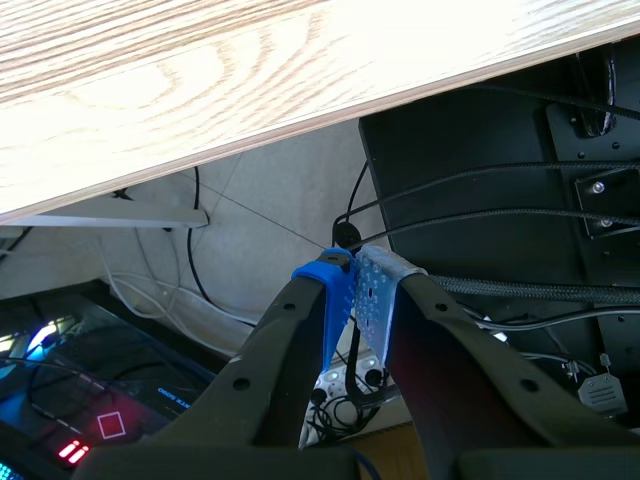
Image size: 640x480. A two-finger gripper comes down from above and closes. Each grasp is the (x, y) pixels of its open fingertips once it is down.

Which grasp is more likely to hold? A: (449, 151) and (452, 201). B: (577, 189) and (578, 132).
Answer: A

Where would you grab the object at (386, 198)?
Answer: [[452, 148], [464, 201]]

